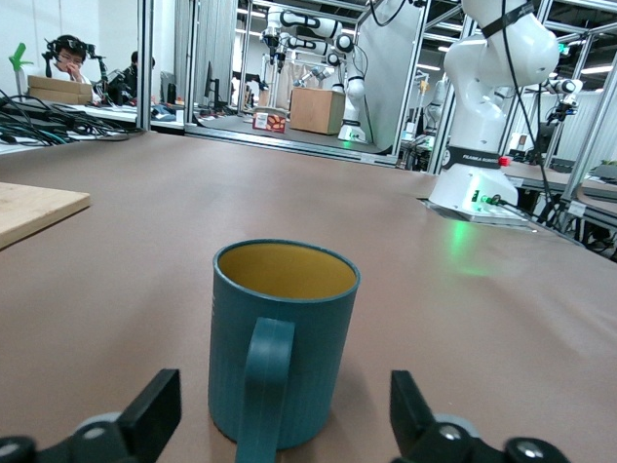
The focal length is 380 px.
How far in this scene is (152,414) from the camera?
0.408 ft

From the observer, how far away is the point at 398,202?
2.994 ft

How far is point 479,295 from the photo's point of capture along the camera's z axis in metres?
0.44

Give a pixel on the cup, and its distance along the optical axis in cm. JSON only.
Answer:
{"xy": [307, 329], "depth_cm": 17.7}

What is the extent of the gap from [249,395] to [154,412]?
39mm

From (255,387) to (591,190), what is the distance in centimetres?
200.5

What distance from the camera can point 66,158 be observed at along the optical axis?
2.721 feet

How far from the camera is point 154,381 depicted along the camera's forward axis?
136 millimetres

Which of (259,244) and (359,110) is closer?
(259,244)

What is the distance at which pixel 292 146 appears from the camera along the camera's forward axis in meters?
1.93

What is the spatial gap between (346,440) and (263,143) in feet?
5.91

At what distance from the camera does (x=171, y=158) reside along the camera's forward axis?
1.03 metres

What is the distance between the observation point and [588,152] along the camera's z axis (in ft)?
4.97

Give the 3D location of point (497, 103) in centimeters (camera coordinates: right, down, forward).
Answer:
(40.7, -27.5, 80.8)

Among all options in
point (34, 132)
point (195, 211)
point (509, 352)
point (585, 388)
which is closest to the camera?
point (585, 388)

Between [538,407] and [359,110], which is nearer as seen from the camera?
[538,407]

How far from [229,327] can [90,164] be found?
0.79 m

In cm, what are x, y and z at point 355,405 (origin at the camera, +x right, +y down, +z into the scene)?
(3.0, 11.3, 24.3)
